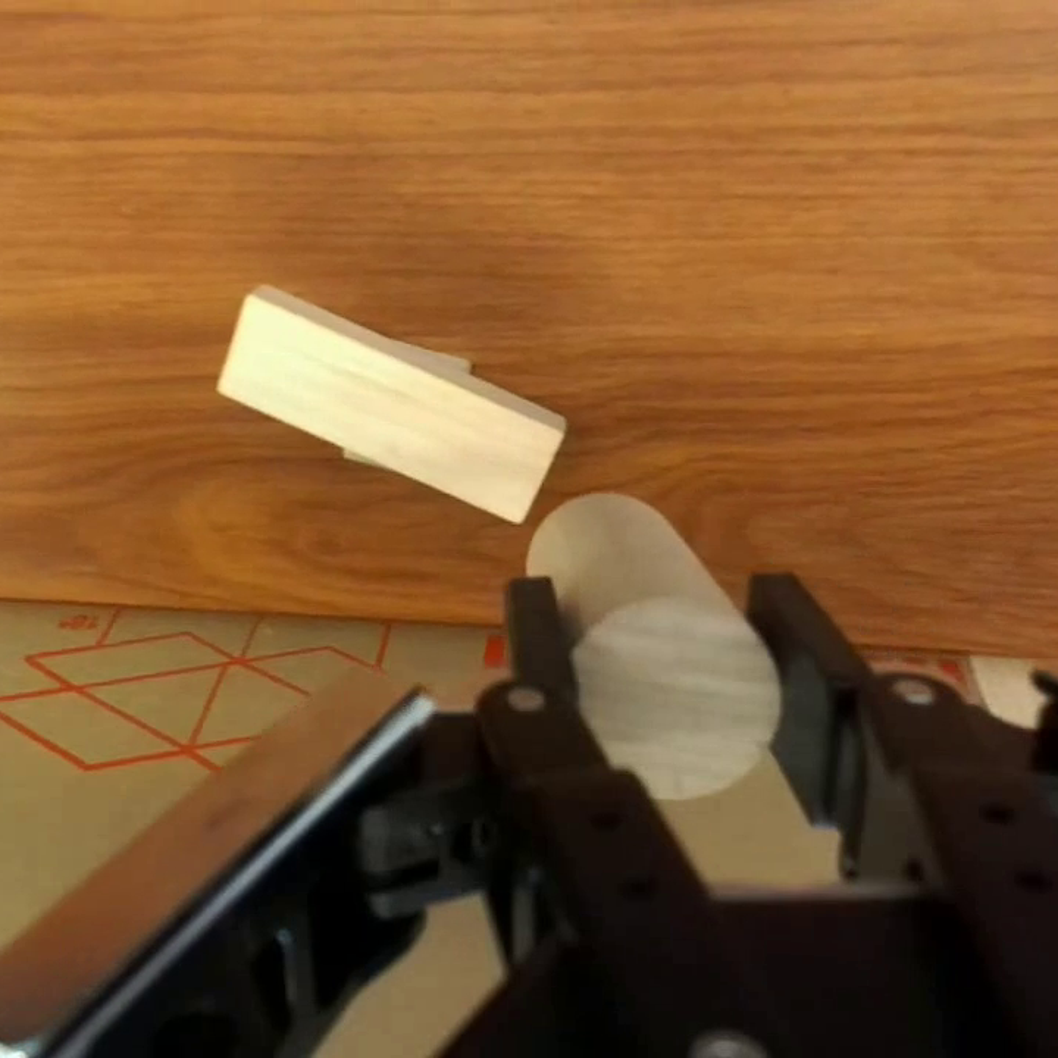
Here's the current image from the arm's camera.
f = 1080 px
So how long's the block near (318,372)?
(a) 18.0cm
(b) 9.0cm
b
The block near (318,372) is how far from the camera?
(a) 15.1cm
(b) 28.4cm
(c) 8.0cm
b
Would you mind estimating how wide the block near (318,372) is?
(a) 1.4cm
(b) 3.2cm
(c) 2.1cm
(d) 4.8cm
b
